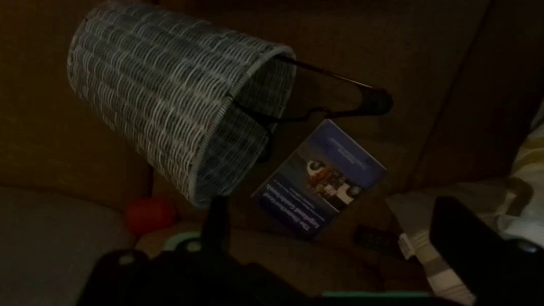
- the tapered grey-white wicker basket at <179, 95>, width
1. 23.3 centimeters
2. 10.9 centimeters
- 1
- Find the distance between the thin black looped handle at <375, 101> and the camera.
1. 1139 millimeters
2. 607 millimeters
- 2
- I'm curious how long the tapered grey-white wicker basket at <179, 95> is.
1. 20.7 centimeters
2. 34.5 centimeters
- 2
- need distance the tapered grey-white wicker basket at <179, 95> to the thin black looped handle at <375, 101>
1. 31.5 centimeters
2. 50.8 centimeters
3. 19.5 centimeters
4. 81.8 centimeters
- 1
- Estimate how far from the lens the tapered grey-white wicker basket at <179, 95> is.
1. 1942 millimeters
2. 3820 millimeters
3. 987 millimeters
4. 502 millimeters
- 4
